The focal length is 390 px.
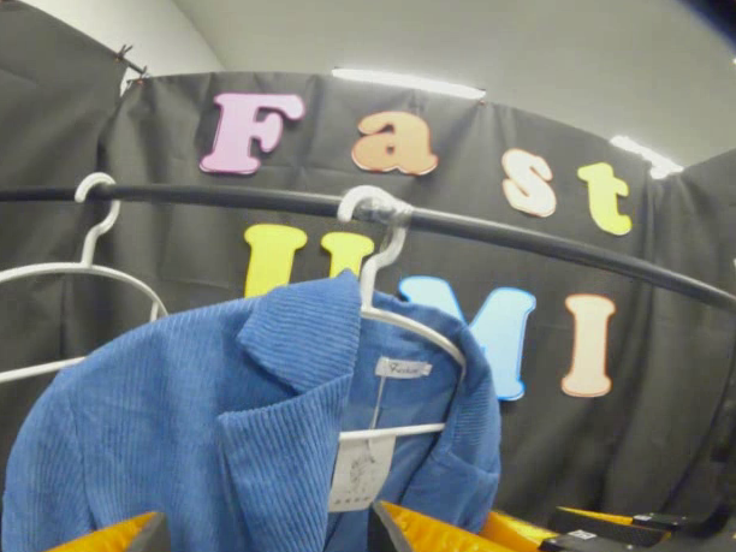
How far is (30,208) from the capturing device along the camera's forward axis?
76.4cm

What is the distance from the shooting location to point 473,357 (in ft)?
1.08

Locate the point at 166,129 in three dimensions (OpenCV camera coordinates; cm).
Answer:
(-63.4, -59.0, 108.6)

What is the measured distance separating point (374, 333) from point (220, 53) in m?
3.31

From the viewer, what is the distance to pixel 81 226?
3.181 ft

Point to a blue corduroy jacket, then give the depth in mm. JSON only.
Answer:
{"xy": [231, 456], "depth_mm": 172}

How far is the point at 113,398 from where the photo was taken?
0.514 ft

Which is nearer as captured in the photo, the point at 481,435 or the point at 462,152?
the point at 481,435

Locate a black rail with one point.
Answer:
[520, 232]

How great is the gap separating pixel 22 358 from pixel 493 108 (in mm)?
1709

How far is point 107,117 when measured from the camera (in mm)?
1056

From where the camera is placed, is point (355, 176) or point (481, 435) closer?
point (481, 435)

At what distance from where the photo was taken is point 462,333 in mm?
337

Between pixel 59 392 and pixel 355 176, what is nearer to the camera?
pixel 59 392

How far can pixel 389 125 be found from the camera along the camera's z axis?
1.14 metres

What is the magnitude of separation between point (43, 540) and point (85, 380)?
0.406 feet

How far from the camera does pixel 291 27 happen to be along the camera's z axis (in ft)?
7.38

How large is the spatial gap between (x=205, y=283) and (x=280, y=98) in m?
0.75

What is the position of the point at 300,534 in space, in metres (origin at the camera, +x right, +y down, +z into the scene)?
(-0.028, 0.163, 0.167)
